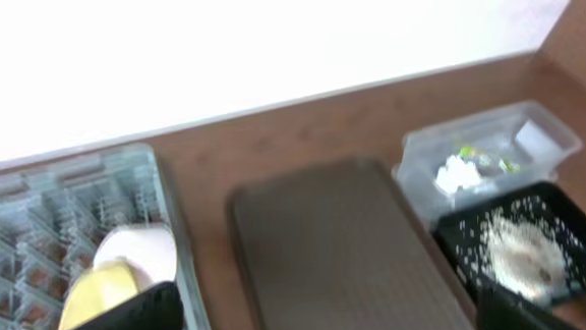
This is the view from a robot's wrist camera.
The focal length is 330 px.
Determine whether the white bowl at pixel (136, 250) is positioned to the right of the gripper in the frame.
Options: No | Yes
No
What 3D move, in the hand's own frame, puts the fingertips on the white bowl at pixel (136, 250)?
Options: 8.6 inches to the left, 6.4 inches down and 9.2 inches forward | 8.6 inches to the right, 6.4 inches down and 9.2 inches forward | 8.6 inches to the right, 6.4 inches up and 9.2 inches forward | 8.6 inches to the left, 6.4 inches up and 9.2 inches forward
8.6 inches to the left, 6.4 inches down and 9.2 inches forward
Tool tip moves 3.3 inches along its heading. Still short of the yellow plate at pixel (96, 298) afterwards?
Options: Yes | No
Yes
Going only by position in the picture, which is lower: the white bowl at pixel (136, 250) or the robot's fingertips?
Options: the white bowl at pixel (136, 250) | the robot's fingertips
the robot's fingertips
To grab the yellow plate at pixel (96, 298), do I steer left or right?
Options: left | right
left
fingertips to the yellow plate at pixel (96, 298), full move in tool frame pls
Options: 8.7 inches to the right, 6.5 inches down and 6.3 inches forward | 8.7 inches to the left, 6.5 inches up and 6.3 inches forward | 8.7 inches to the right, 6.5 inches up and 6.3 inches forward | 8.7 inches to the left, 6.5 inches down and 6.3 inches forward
8.7 inches to the left, 6.5 inches down and 6.3 inches forward
